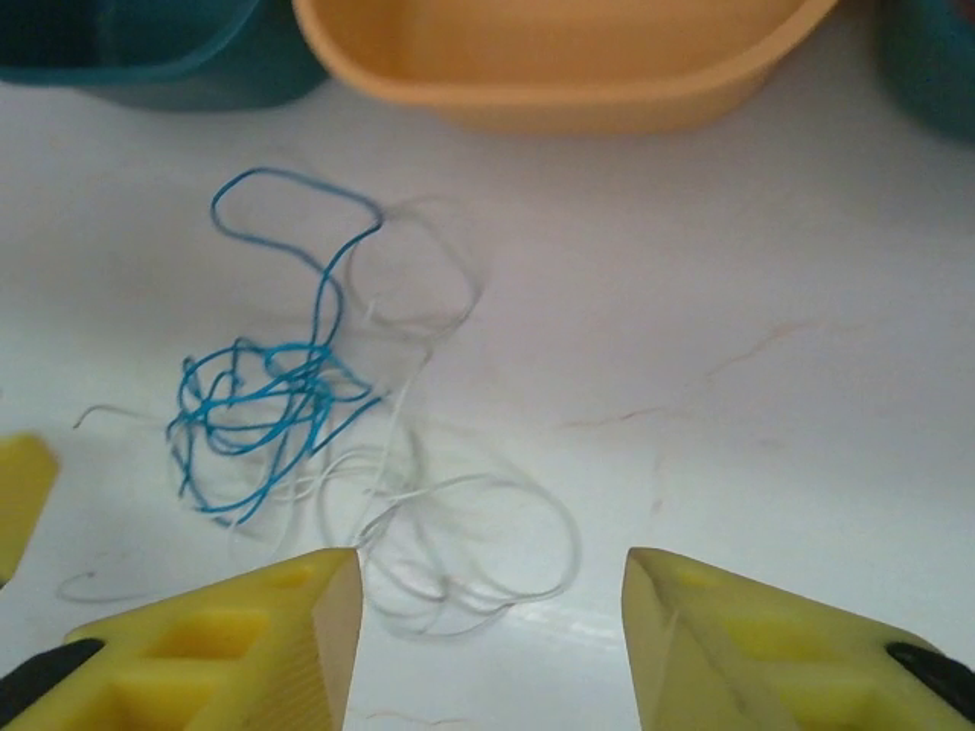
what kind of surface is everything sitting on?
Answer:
it's all on a smooth white surface with a few faint marks.
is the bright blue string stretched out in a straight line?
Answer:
no, the blue string is in a loopy tangle.
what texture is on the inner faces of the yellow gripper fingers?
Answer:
fine ridges
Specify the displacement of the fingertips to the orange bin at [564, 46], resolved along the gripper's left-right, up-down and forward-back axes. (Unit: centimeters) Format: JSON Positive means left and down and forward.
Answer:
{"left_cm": -2.6, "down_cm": -7.9, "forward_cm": 18.2}
